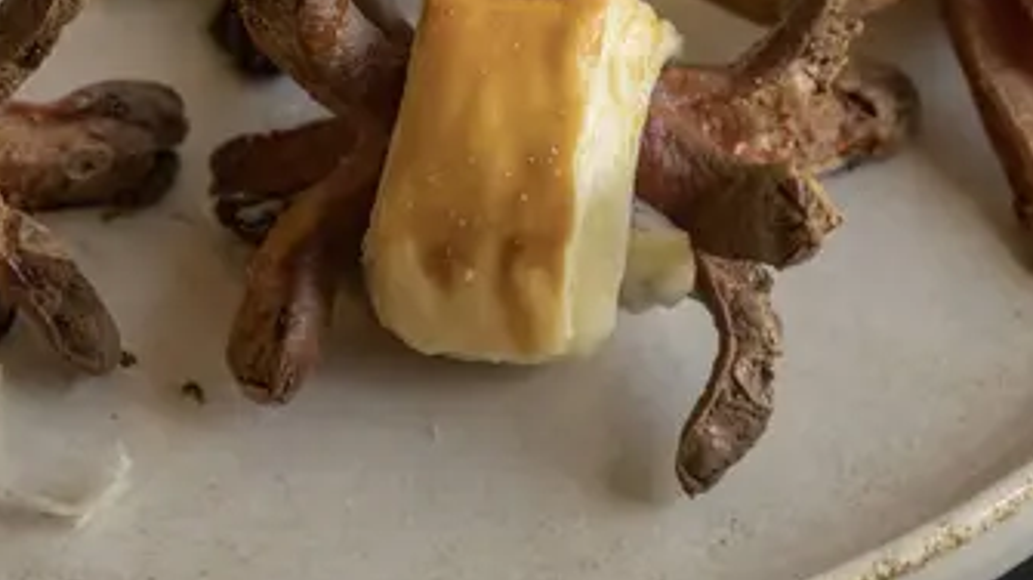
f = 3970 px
Work out how far the spider-shaped snack located at (547, 165) is from the camera's viewpoint. (Unit: centimeters) Answer in a sentence.
=> It's 43.0 cm away.
Could you work out the distance between the spider-shaped snack located at (547, 165) and the surface at (20, 414), in centimeters? Answer in a sentence.
=> They're about 6.9 cm apart.
Report the depth value at the surface at (661, 263). (Unit: centimeters) Tell me briefly.
=> 44.9 cm from the camera.
At what distance from the camera does the surface at (103, 470) appear, in centimeters? Answer in a sentence.
=> The depth is 44.5 cm.
How far back from the lens is the surface at (886, 405), in centimeters? Answer in a sentence.
=> The depth is 44.9 cm.
From this vantage point, how far off is the surface at (20, 414), in centimeters? Tell me briefly.
=> Roughly 44.9 cm from the viewpoint.
